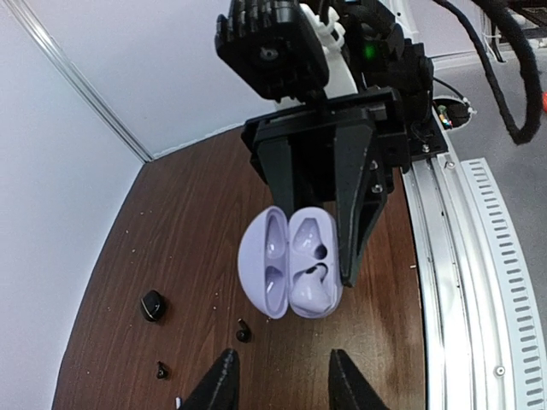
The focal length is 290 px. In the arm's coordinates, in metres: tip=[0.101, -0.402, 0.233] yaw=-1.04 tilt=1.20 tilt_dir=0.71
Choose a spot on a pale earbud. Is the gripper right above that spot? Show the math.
Pale earbud: at (308, 295)
Where the gripper would land: (371, 398)
Gap right in the picture: about 0.007 m (measured parallel to the ground, though from here the point appears left of the landing spot)
Gap up in the picture: about 0.028 m
Picture right, in the arm's axes = (cos(yaw), sin(yaw)) = (cos(-1.04), sin(-1.04)) = (0.506, -0.862)
Picture up, in the arm's axes = (-sin(yaw), cos(yaw)) = (0.862, 0.506)
Move = gap right * picture right + gap up * picture up = 0.007 * (0.506, -0.862) + 0.028 * (0.862, 0.506) = (0.028, 0.008) m
Target = tip + move = (0.101, -0.402) + (0.028, 0.008) = (0.129, -0.394) m
Length of the move = sqrt(0.028^2 + 0.008^2) = 0.029 m
Lined up (within 0.02 m)? 0.029 >= 0.02, so no
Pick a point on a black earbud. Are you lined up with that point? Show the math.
Black earbud: at (244, 335)
Where the gripper would land: (371, 398)
Gap right in the picture: about -0.147 m
Gap up in the picture: about 0.089 m
Picture right, in the arm's axes = (cos(yaw), sin(yaw)) = (cos(-1.04), sin(-1.04)) = (0.506, -0.862)
Picture up, in the arm's axes = (-sin(yaw), cos(yaw)) = (0.862, 0.506)
Move = gap right * picture right + gap up * picture up = -0.147 * (0.506, -0.862) + 0.089 * (0.862, 0.506) = (0.002, 0.172) m
Target = tip + move = (0.101, -0.402) + (0.002, 0.172) = (0.103, -0.230) m
Length of the move = sqrt(0.002^2 + 0.172^2) = 0.172 m
Lined up (within 0.02 m)? 0.172 >= 0.02, so no
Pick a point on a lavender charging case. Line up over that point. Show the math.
Lavender charging case: at (279, 249)
Where the gripper would land: (371, 398)
Gap right in the picture: about -0.003 m
Gap up in the picture: about 0.049 m
Picture right, in the arm's axes = (cos(yaw), sin(yaw)) = (cos(-1.04), sin(-1.04)) = (0.506, -0.862)
Picture up, in the arm's axes = (-sin(yaw), cos(yaw)) = (0.862, 0.506)
Move = gap right * picture right + gap up * picture up = -0.003 * (0.506, -0.862) + 0.049 * (0.862, 0.506) = (0.041, 0.027) m
Target = tip + move = (0.101, -0.402) + (0.041, 0.027) = (0.142, -0.375) m
Length of the move = sqrt(0.041^2 + 0.027^2) = 0.049 m
Already lined up (within 0.02 m)? 0.049 >= 0.02, so no
